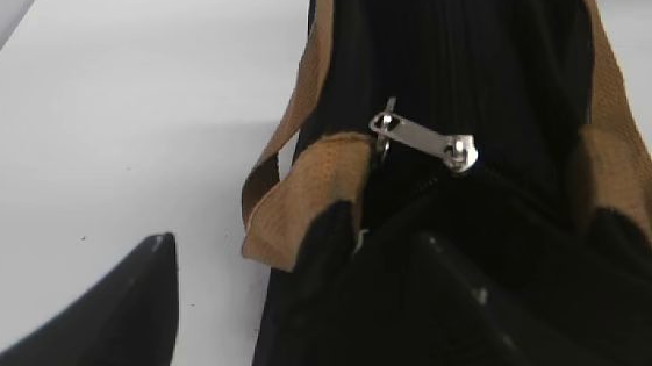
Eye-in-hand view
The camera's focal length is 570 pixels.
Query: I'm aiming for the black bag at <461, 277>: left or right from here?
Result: Right.
